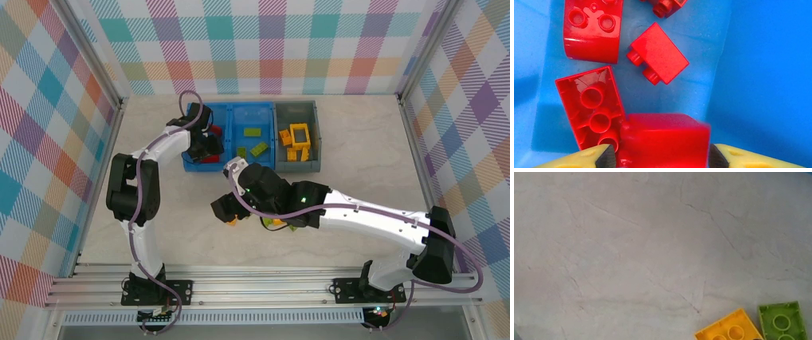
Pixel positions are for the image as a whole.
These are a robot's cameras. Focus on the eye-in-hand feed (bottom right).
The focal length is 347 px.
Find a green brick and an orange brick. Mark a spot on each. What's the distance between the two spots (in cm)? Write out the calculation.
Green brick: pixel (781, 323), depth ≈ 28.1 cm
Orange brick: pixel (728, 339), depth ≈ 28.9 cm
Offset across the image ≈ 4.3 cm
Depth offset = 28.9 - 28.1 = 0.8 cm
Distance = sqrt(offset across the image^2 + depth offset^2) = sqrt(4.3^2 + 0.8^2) = 4.4 cm
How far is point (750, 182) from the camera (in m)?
0.360
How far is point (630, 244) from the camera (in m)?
0.374
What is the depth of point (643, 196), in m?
0.394
